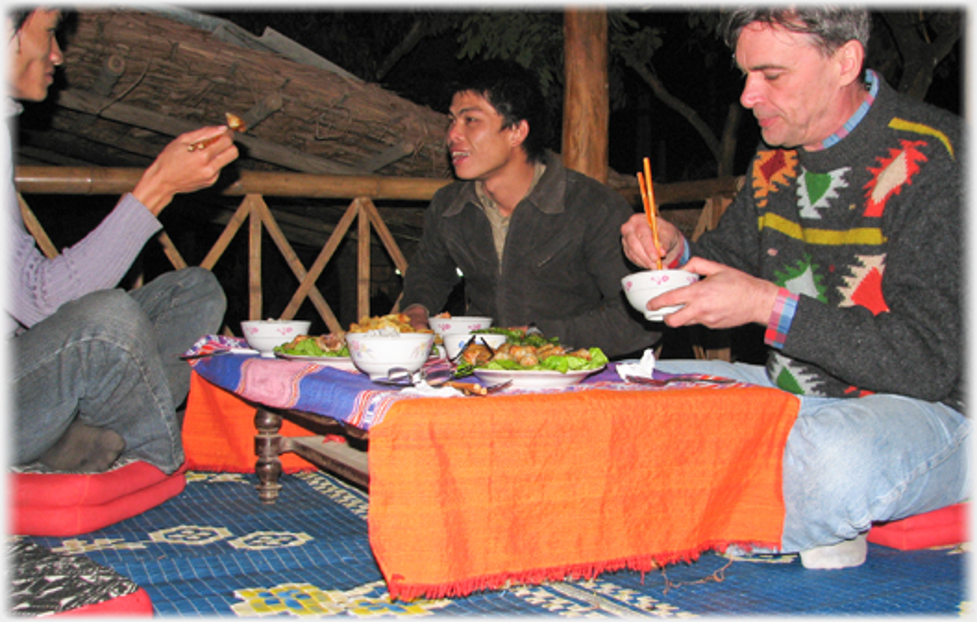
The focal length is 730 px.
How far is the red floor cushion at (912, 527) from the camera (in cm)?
180.0
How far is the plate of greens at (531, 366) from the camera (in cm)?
147.5
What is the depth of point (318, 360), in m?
1.73
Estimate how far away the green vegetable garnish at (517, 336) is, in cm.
183.8
